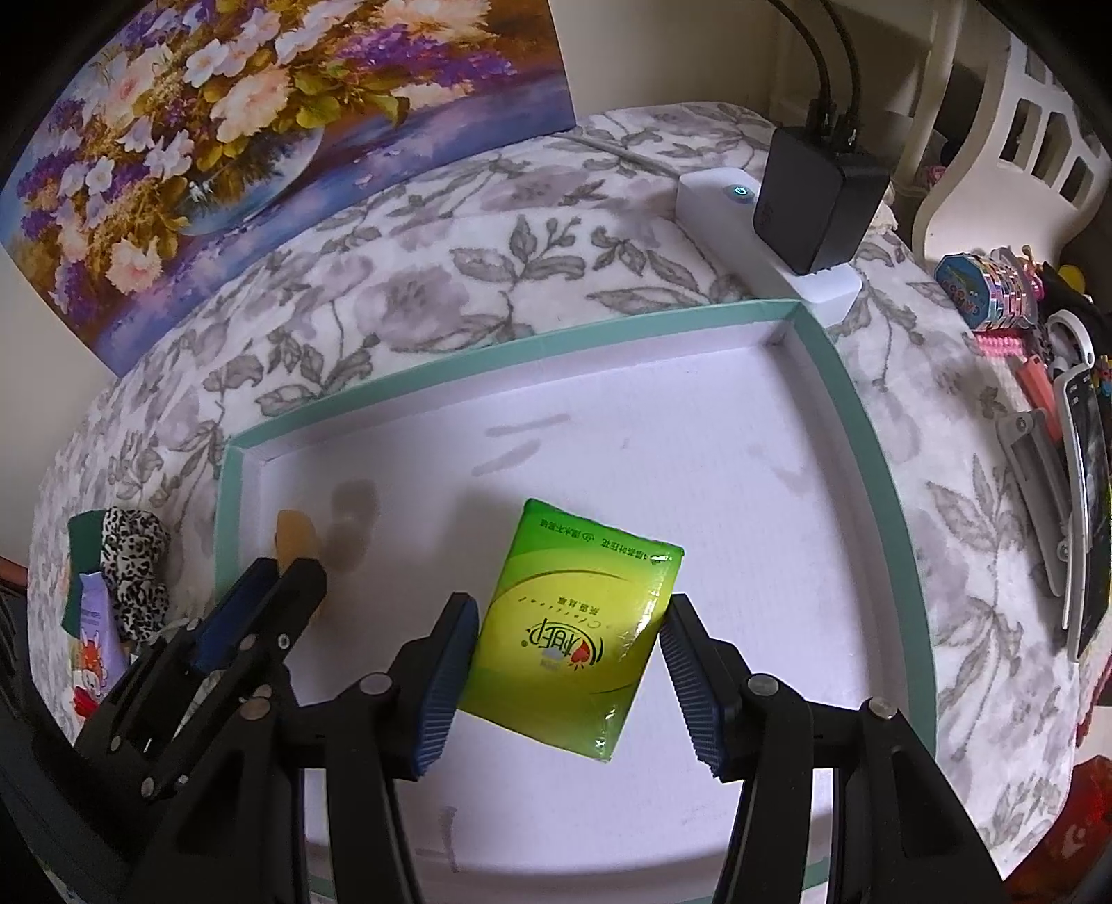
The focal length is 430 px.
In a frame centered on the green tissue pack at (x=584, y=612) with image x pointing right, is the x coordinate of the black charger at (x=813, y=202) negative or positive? positive
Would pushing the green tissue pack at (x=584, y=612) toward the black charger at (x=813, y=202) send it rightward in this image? yes
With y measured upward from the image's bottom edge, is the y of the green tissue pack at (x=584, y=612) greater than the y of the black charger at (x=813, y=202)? no
